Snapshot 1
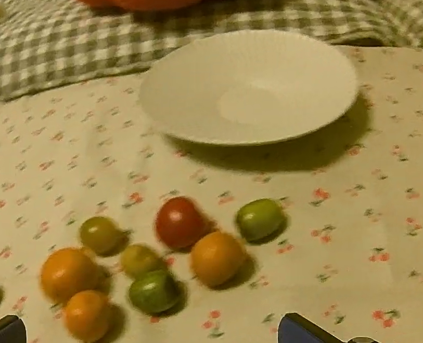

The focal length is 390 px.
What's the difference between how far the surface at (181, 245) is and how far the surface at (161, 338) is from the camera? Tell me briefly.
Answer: My estimate is 4.3 centimetres.
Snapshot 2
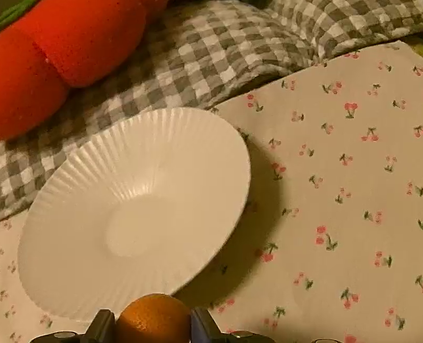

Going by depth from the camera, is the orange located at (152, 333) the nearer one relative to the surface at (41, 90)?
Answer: yes
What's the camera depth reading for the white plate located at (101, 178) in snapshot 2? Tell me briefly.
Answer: 36.4 centimetres, roughly.
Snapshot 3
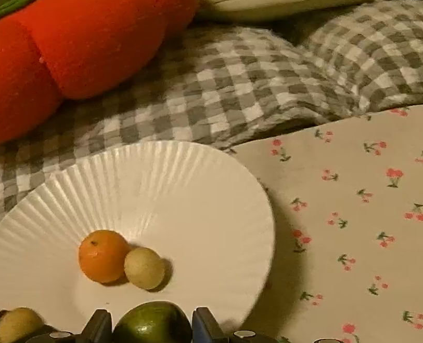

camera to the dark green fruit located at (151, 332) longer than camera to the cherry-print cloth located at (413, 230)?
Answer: no
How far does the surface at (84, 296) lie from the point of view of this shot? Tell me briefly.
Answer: It's 24.4 centimetres away.
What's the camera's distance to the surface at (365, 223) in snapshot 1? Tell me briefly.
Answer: The surface at (365, 223) in snapshot 1 sits about 27.2 centimetres away.
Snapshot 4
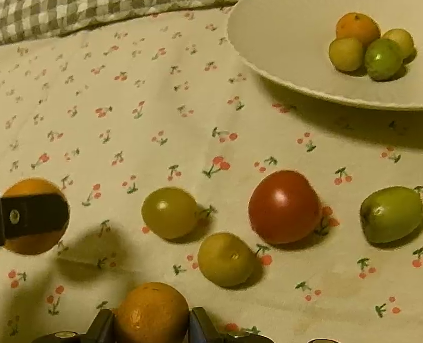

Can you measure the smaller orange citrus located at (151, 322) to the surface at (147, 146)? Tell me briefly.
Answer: That's roughly 16.4 centimetres.
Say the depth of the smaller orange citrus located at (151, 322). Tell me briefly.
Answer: It's about 12.3 centimetres away.
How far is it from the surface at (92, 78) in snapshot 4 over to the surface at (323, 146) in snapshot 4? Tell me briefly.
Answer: Best guess: 23.5 centimetres.
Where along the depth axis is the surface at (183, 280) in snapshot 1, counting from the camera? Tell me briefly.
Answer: Looks like 26.1 centimetres.
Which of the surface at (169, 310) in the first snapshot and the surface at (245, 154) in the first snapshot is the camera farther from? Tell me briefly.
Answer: The surface at (245, 154) in the first snapshot is deeper.
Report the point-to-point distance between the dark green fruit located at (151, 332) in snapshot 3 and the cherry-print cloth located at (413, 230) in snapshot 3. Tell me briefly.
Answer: It's about 18.5 centimetres.
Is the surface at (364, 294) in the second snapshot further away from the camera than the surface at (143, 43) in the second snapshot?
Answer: no
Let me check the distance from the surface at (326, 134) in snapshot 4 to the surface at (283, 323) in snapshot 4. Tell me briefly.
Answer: Roughly 12.5 centimetres.
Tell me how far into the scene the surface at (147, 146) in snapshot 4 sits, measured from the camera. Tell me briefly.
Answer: Its depth is about 26.9 centimetres.
